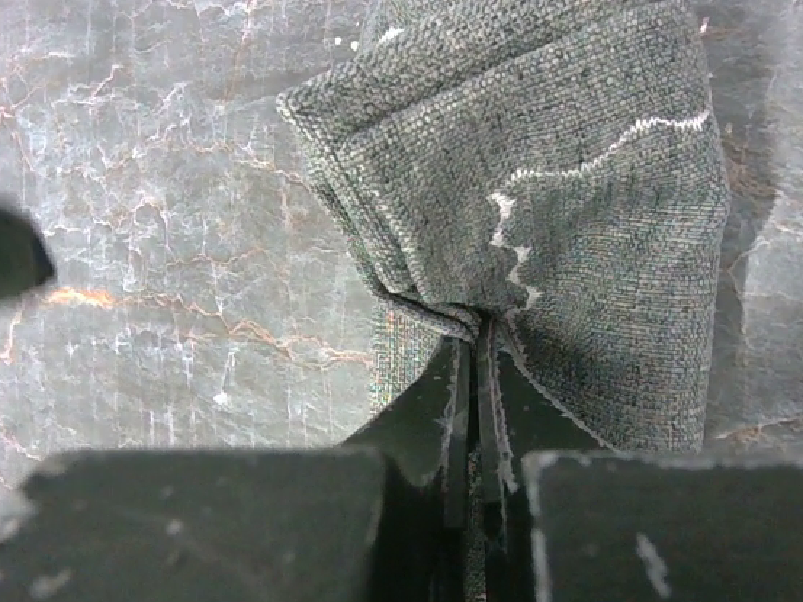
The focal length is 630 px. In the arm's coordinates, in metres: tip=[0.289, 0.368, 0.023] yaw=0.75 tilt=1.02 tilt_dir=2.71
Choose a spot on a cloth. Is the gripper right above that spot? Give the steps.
Cloth: at (510, 141)
Spot straight below the gripper: (505, 332)
Gap right in the picture ≈ 0.028 m
Gap up in the picture ≈ 0.037 m
Picture right, in the arm's axes = (cos(yaw), sin(yaw)) = (cos(0.75), sin(0.75)) = (0.732, 0.682)
Picture up, in the arm's axes = (-sin(yaw), cos(yaw)) = (-0.682, 0.732)
Move = gap right × picture right + gap up × picture up = 0.028 × (0.732, 0.682) + 0.037 × (-0.682, 0.732) = (-0.005, 0.046) m
New position = tip + move = (0.289, 0.368) + (-0.005, 0.046) = (0.284, 0.414) m
Distance to move = √((-0.005)² + 0.046²) = 0.046 m
Lined up (within 0.02 m)? 0.046 ≥ 0.02, so no
